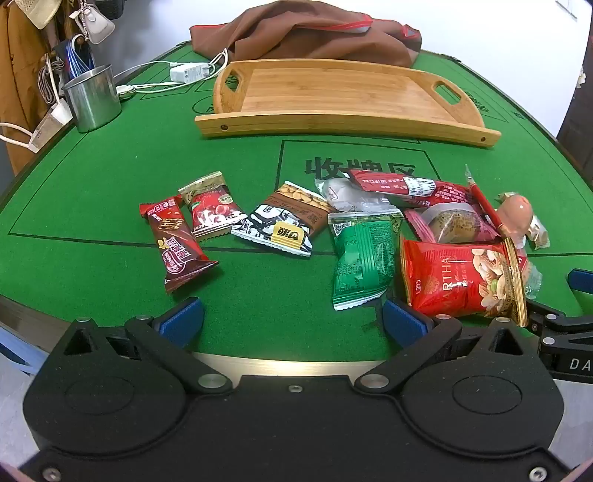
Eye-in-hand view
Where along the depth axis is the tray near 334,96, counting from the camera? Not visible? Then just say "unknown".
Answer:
Estimated at 13.4in.
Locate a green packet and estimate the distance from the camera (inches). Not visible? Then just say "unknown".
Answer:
361,260, 6.1in
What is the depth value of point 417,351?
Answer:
That's 2.8in.
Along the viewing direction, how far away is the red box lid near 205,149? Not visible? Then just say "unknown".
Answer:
unknown
